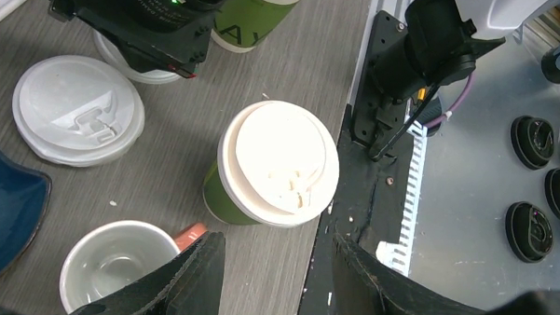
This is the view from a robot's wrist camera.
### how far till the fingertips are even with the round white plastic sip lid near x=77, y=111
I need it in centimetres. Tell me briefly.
14.4 cm forward.

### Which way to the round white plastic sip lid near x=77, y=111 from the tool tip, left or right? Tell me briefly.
Left.

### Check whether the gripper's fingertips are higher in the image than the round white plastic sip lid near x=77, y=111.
No.

